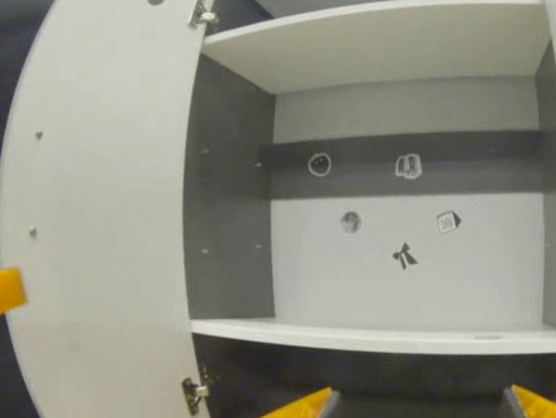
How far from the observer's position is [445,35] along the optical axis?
1.541 feet

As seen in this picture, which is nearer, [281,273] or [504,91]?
[504,91]

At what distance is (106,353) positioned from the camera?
0.413 metres

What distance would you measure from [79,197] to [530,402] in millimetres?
437

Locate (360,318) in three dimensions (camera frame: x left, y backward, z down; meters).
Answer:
(-0.151, -0.732, 0.238)

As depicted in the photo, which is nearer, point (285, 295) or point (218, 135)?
point (218, 135)

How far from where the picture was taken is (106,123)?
1.411ft

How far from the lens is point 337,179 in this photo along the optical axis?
75.3 centimetres

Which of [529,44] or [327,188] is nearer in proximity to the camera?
[529,44]

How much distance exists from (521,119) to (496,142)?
0.065 meters

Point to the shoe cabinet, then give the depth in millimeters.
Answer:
[394, 45], 523 millimeters

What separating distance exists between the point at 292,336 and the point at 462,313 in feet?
1.185

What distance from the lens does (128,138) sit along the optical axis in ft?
1.517

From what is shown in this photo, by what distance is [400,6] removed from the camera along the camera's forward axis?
1.355 ft

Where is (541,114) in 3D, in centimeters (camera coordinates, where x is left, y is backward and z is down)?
(-41.6, -53.8, -19.1)

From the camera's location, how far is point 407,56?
556 millimetres

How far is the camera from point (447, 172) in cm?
65.3

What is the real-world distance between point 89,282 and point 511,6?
593mm
